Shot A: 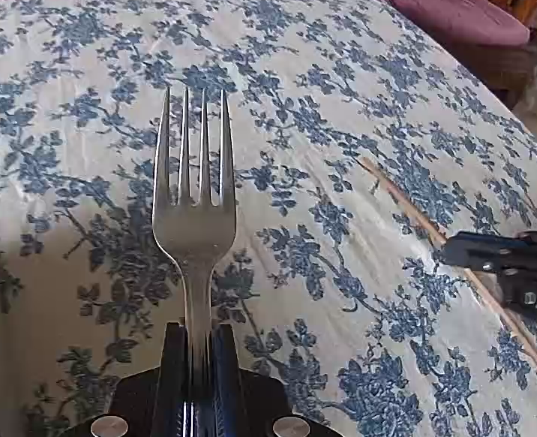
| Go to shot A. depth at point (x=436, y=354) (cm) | 27.4 |
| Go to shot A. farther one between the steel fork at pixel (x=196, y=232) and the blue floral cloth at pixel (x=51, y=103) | blue floral cloth |
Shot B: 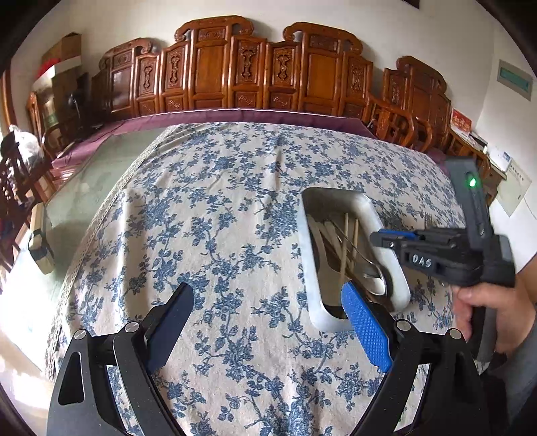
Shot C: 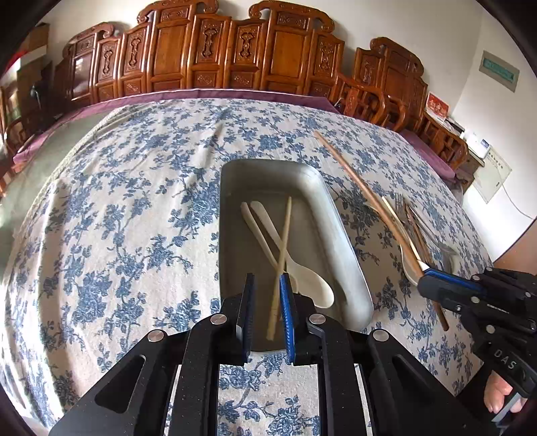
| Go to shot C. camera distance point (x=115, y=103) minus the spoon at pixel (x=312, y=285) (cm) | 57.5 |
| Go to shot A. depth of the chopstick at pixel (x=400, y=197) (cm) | 36.0 |
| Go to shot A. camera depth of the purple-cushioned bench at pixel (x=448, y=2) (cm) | 97.4 |
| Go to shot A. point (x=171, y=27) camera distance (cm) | 47.5 |
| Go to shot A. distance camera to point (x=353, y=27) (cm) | 55.6 |
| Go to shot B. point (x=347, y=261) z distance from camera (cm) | 27.9 |
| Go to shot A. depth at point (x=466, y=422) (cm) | 24.7 |
